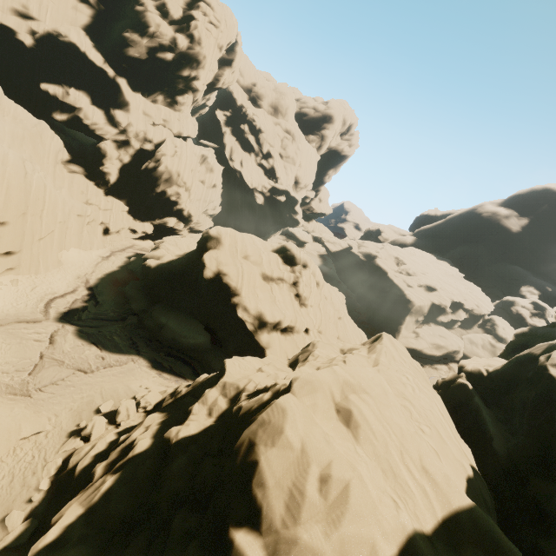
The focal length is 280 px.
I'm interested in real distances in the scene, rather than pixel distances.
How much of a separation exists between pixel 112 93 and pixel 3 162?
21.9 metres

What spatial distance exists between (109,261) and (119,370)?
63.2 ft

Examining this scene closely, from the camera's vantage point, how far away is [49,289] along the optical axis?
85.5 ft

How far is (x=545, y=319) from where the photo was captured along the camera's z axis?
178 ft

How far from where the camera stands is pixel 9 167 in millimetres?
23781

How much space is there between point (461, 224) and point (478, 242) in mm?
6797

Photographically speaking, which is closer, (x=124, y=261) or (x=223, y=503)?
(x=223, y=503)

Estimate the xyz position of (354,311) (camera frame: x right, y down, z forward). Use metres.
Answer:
(17.12, 7.45, 61.91)

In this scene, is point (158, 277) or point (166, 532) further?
point (158, 277)

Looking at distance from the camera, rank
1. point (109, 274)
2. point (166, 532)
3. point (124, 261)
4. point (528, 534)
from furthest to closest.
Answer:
point (124, 261)
point (109, 274)
point (528, 534)
point (166, 532)

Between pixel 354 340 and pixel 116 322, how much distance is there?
87.3 feet

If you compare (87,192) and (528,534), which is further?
(87,192)

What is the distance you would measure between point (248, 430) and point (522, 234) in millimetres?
88799

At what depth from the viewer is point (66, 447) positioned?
569 inches

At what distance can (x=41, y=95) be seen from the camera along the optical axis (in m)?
36.3

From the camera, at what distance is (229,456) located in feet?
28.2

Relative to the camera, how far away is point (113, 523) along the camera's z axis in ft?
32.4

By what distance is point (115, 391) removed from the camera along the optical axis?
60.8 ft

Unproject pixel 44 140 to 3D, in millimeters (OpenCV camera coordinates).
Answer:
(-28135, -16608, 33531)

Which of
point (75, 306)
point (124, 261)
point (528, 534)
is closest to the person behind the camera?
point (528, 534)

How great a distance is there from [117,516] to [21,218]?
26.2 meters

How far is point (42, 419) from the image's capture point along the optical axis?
51.1 feet

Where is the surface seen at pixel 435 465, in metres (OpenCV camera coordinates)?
(4.74, 5.63, 8.36)
